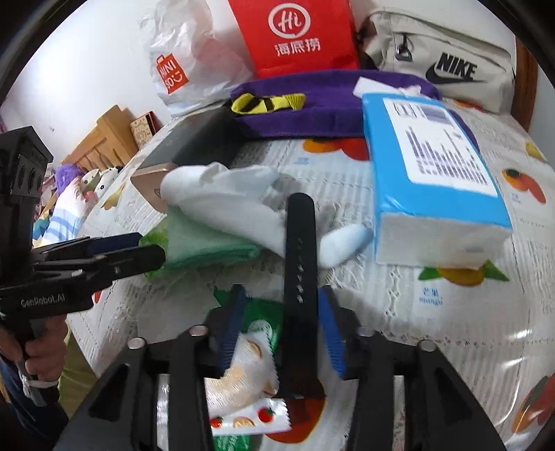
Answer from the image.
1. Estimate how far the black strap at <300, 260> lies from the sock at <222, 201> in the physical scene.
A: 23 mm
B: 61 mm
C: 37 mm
B
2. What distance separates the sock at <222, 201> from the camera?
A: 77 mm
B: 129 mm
B
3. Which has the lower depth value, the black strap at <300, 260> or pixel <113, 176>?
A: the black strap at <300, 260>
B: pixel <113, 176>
A
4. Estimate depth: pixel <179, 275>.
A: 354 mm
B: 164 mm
B
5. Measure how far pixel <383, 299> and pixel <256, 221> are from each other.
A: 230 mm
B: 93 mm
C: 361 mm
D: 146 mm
B
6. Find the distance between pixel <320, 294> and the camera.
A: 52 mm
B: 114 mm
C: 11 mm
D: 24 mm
B
